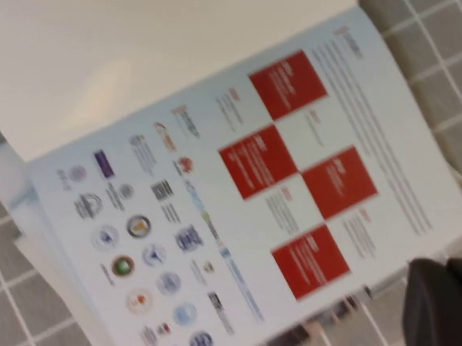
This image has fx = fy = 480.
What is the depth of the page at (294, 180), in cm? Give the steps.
Real size ≈ 29.2 cm
Edges: (82, 283), (422, 119)
Size in pixels = √((422 - 82)² + (283 - 119)²) = 377 px
Depth = focal length · real size / size in pixels = 480 · 29.2 / 377 = 37.2 cm
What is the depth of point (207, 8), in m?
0.375
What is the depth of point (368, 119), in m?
0.388
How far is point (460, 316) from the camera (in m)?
0.087
